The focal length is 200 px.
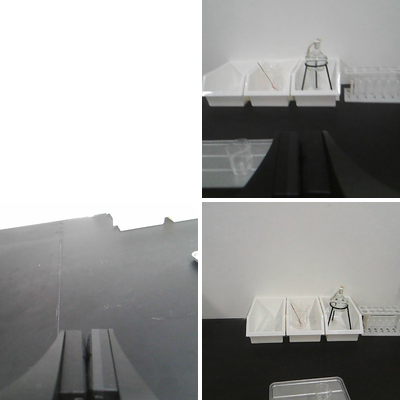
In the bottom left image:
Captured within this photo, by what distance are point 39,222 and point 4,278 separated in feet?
1.266

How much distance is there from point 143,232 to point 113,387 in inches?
21.67

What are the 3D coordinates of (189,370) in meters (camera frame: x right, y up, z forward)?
(0.100, -0.078, 0.240)

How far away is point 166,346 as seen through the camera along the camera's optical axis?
10.52 inches

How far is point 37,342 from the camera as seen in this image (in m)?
0.288

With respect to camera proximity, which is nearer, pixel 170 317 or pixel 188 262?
pixel 170 317

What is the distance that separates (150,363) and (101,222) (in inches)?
21.66

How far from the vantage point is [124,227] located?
587 mm

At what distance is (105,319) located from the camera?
1.026 feet

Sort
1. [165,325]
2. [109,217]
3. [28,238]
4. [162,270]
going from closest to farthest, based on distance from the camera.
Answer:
[165,325] → [162,270] → [28,238] → [109,217]

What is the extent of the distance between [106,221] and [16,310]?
0.468m

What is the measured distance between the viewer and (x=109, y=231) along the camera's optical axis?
0.604 metres

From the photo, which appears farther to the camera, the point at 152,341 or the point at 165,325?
the point at 165,325

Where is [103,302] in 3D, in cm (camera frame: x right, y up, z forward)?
(0.8, -0.2, 34.6)

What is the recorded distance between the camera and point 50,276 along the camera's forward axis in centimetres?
42.9

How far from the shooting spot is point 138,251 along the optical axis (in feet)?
1.582

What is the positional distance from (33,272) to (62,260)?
77 millimetres

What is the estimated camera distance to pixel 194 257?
41.8 cm

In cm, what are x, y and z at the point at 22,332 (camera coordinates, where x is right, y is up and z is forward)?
(-11.7, -4.9, 30.5)

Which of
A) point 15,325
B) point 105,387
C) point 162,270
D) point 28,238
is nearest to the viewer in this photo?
point 105,387

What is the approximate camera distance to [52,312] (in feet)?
1.104

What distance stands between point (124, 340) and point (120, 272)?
0.178 meters

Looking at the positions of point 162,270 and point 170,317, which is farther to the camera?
point 162,270
